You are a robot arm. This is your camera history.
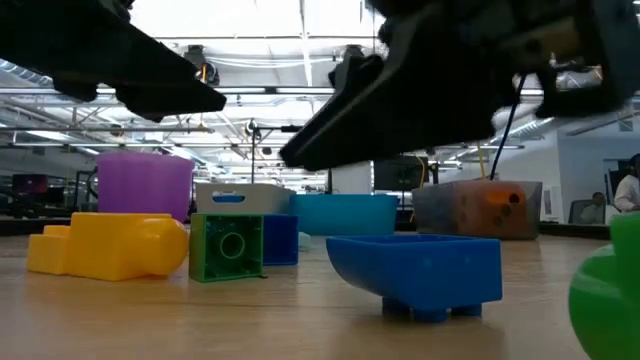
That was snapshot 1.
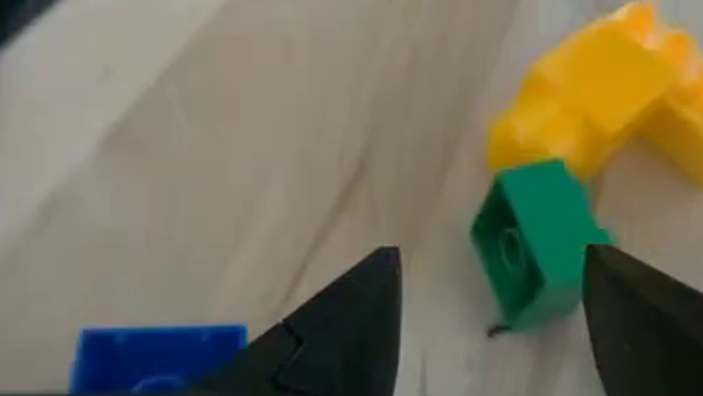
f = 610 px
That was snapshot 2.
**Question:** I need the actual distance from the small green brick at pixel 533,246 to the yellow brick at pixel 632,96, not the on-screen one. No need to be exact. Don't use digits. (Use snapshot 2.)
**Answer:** Six centimetres

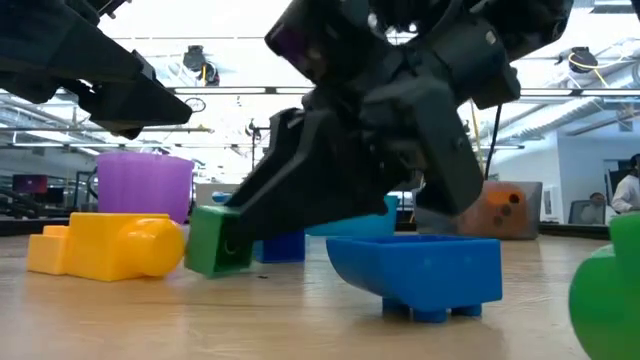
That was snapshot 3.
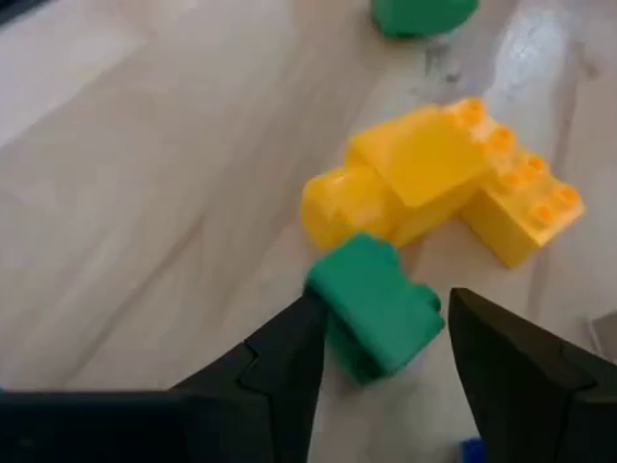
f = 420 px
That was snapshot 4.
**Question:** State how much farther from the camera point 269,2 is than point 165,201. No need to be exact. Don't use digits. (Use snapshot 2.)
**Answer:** Four centimetres

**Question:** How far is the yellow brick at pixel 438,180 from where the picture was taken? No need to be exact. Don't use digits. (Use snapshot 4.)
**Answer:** Twelve centimetres

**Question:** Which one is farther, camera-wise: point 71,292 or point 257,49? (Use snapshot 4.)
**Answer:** Point 257,49

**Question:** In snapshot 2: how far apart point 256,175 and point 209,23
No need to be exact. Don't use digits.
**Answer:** Six centimetres

